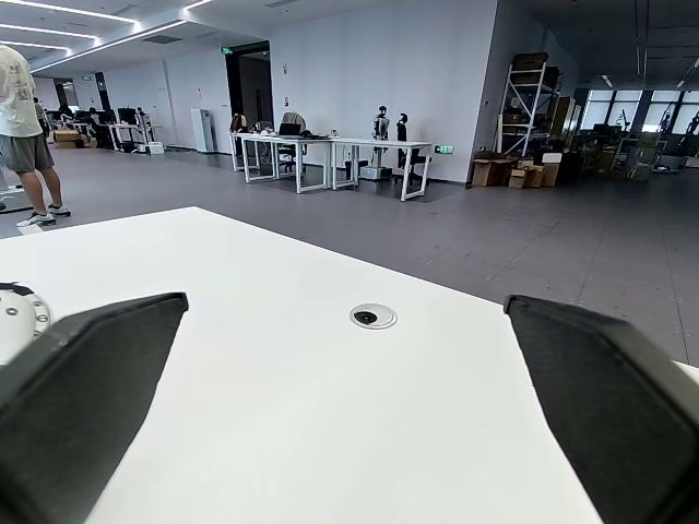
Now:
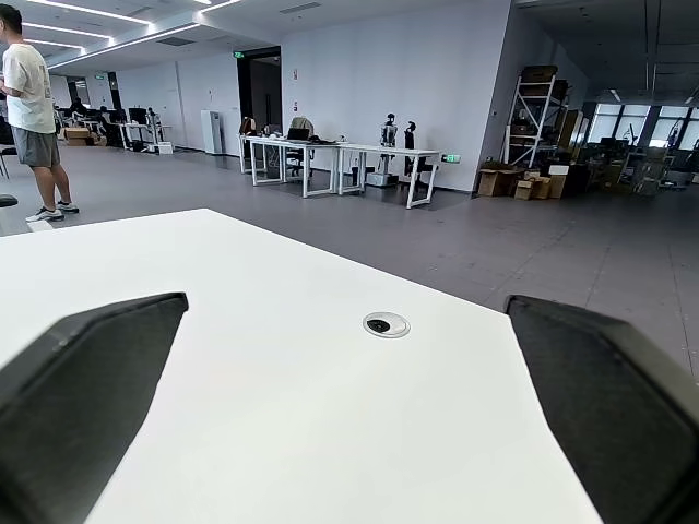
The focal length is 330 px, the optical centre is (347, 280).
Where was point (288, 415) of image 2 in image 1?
[272, 408]
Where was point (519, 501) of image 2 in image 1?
[500, 485]
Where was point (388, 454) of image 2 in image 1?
[371, 443]
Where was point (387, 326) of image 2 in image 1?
[374, 318]
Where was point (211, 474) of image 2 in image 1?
[193, 469]
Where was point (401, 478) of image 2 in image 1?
[383, 466]
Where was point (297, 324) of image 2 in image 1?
[284, 319]
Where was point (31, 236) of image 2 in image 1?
[22, 239]
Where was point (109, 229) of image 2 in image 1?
[97, 231]
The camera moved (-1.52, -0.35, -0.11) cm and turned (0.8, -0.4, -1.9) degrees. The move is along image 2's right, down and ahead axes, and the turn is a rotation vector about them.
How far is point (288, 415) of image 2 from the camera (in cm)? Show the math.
In image 1: (272, 408)
Lens distortion: small
Without the rotation = (272, 408) rotated by (-0.8, 0.4, 1.9) degrees = (270, 411)
Shift in x = 270 - 288 = -18 px
Pixels from centre = 270 - 347 = -77 px
Depth = (focal length · move right - pixels from centre · move ahead) / shift = (330 · (-1.52) - (-77) · (-0.11)) / (-18) = (-501.6 - 8.47) / (-18) = -510.07 / (-18) = 28.3 cm
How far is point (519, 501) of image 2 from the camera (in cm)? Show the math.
In image 1: (500, 485)
Lens distortion: small
Without the rotation = (500, 485) rotated by (-0.8, 0.4, 1.9) degrees = (497, 497)
Shift in x = 497 - 519 = -22 px
Pixels from centre = 497 - 347 = 150 px
Depth = (focal length · move right - pixels from centre · move ahead) / shift = (330 · (-1.52) - 150 · (-0.11)) / (-22) = (-501.6 - (-16.5)) / (-22) = -485.1 / (-22) = 22.1 cm
